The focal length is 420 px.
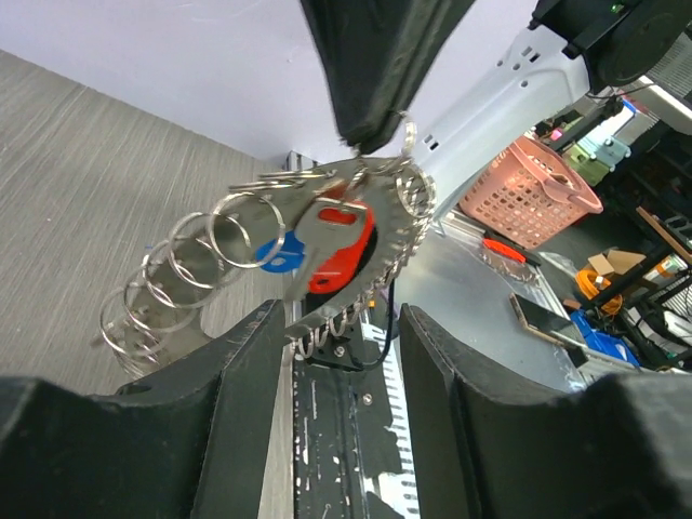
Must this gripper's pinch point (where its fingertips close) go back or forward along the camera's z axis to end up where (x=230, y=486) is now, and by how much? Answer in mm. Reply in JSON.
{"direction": "back", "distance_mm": 67}

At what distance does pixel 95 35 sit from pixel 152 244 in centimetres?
34.8

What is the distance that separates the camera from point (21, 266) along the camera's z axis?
337mm

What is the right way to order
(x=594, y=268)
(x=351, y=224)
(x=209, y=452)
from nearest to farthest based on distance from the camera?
(x=209, y=452)
(x=351, y=224)
(x=594, y=268)

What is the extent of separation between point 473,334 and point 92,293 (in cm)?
47.5

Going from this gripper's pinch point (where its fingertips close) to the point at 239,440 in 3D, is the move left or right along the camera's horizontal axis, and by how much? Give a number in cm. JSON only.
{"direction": "left", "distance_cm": 2.0}

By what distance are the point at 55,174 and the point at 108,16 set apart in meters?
0.268

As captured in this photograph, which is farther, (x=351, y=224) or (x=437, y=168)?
(x=437, y=168)

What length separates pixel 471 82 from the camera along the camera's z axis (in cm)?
67.1

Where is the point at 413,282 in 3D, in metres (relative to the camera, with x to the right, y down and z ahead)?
(0.099, 0.031, 0.622)

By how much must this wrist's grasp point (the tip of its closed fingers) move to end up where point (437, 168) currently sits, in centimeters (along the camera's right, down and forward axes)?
(8.4, -10.1, 23.1)

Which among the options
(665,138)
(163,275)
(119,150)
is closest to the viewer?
(163,275)

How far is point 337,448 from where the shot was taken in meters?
0.370

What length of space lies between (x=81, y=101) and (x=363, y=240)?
53.0cm

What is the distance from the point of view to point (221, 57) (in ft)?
1.976

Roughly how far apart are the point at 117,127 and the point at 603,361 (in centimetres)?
82.5

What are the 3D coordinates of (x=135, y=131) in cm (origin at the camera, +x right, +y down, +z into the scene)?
(-26.8, -16.6, 53.6)

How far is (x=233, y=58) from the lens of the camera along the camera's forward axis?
60.5cm

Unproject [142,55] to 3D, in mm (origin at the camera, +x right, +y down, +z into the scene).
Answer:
(-284, -287, 585)

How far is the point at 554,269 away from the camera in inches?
138.65

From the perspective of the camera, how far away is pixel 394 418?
42.4cm

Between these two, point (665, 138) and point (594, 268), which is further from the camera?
point (665, 138)

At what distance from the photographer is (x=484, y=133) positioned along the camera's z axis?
1.202ft

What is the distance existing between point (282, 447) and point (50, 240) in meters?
0.269

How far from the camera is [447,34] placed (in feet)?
0.461

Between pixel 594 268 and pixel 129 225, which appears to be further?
pixel 594 268

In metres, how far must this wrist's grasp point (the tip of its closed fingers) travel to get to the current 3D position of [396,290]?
0.441
